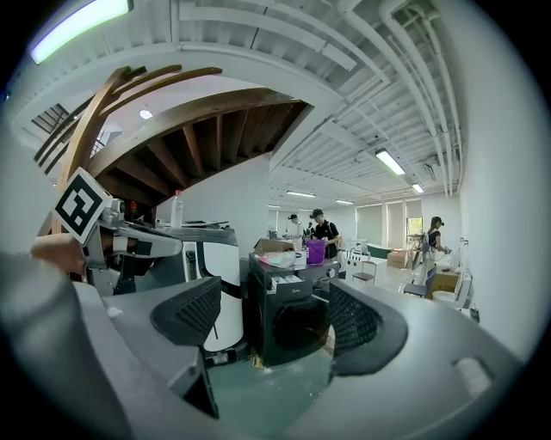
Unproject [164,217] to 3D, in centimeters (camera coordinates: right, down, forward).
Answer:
(-159.5, 3.1, 154.3)

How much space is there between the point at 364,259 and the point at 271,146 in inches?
127.88

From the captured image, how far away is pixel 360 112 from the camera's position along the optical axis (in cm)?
102.6

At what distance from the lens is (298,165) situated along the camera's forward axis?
3.00 meters

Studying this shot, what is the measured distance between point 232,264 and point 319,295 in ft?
1.99

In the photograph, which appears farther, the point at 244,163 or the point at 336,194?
the point at 336,194

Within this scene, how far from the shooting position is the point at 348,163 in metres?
2.65

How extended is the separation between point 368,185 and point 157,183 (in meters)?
5.21

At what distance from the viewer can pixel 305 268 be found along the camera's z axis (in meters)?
0.78

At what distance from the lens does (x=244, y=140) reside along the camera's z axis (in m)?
1.56

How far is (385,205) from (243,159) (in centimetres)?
536.6

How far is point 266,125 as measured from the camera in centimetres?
146.4

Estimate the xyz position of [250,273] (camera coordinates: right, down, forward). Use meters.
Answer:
(-0.207, 0.491, 1.032)

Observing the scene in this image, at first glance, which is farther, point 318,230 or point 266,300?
point 318,230

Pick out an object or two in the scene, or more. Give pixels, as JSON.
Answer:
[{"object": "drawer", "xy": [281, 282]}]

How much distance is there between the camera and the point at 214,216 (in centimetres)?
182.3

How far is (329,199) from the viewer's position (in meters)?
5.16

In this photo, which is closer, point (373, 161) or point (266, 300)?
point (266, 300)
